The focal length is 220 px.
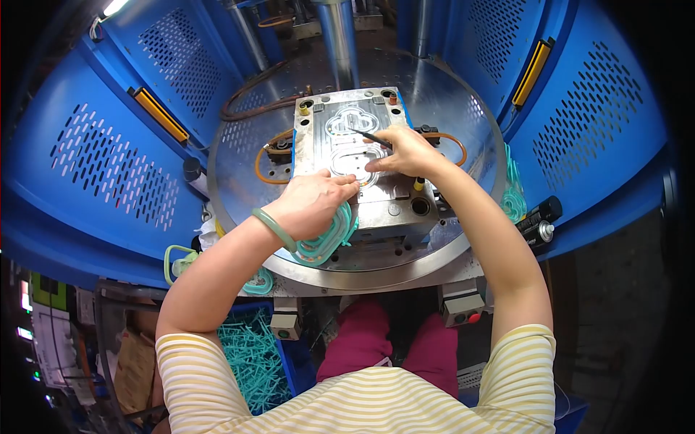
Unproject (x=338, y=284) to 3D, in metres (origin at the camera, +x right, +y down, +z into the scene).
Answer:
(0.001, 0.152, 0.545)

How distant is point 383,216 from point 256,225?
20.7 cm

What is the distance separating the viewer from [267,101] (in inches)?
30.11

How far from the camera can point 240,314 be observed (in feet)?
3.053

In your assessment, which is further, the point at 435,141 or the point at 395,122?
the point at 435,141

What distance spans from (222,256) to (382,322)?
54.4 centimetres

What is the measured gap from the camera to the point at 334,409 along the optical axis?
216 mm

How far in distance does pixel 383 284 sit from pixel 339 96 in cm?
47.4

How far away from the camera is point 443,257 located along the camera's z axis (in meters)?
0.490

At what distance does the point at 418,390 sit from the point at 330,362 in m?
0.381

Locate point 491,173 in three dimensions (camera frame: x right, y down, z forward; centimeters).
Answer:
(45.7, -15.0, 53.5)

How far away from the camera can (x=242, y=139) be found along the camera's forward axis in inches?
27.77

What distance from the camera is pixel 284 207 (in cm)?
25.5

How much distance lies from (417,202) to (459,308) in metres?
0.418

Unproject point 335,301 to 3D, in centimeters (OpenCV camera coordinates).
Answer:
(-1.5, 40.1, 110.3)

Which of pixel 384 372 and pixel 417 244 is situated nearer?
pixel 384 372

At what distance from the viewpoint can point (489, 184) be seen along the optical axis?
52.5 centimetres

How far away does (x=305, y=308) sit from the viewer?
1151mm

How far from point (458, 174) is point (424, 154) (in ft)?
0.184

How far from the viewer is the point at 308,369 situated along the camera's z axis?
0.959 m

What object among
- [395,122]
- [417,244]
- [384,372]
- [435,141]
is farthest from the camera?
[435,141]

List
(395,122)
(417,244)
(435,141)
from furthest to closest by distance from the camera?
(435,141) > (417,244) > (395,122)
